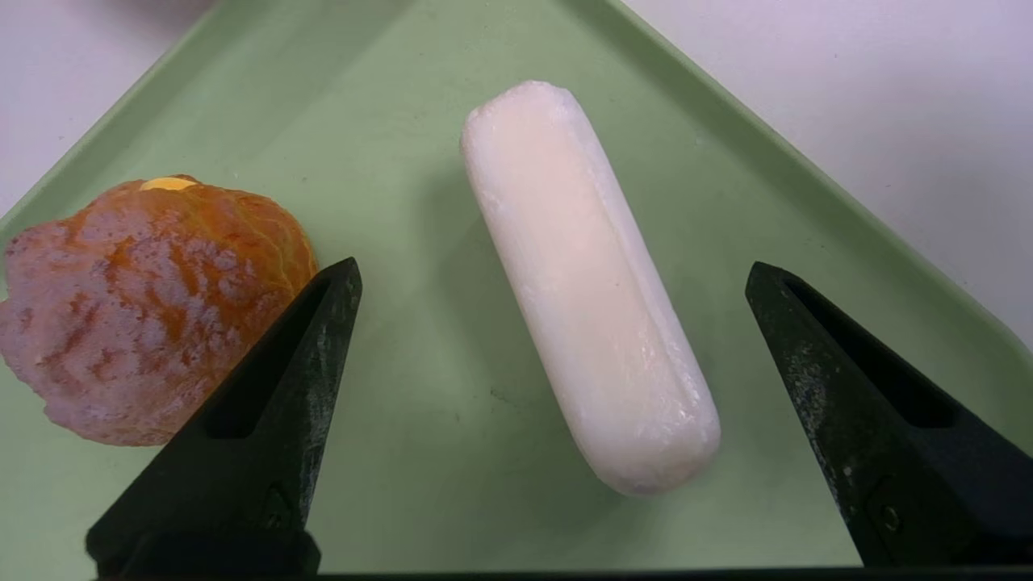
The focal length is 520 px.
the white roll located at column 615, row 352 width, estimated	27mm
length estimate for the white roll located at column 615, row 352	82mm
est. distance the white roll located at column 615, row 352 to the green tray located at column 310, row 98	139mm
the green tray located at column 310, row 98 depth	173mm
